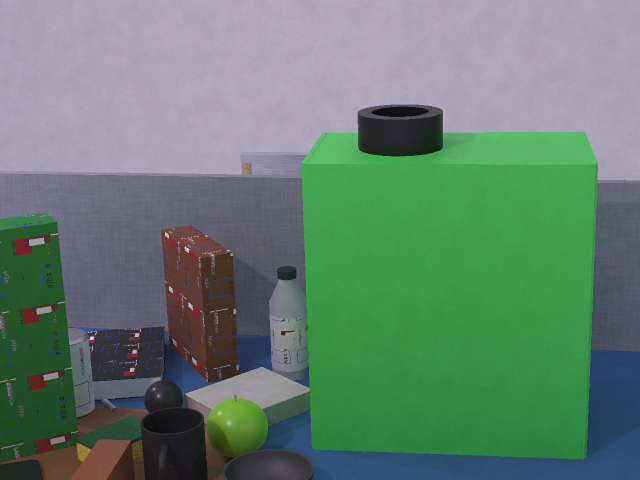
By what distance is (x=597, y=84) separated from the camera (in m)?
4.580

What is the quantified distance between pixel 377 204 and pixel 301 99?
340.8 cm

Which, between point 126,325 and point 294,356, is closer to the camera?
point 294,356

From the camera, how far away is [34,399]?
5.091ft

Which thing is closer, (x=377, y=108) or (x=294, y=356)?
(x=377, y=108)

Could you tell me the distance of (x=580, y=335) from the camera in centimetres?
146.3

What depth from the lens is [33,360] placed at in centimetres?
153.8

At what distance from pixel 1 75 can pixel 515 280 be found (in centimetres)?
399.9

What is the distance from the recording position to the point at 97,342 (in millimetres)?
1881

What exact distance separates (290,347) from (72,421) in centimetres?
36.2

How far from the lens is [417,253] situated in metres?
1.461

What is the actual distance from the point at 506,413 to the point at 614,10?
3314 millimetres

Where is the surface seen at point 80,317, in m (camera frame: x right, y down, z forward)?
(-0.440, 0.142, 2.100)

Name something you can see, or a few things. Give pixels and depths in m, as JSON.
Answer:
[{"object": "book", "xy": [126, 361], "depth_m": 1.799}, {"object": "bottle", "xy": [289, 327], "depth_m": 1.763}]

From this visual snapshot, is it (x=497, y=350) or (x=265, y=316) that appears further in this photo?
(x=265, y=316)

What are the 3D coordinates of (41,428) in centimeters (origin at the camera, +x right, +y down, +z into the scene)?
(-38.1, 25.8, 156.6)

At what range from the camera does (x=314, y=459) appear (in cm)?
153.4

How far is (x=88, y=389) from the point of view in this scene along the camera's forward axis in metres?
1.677
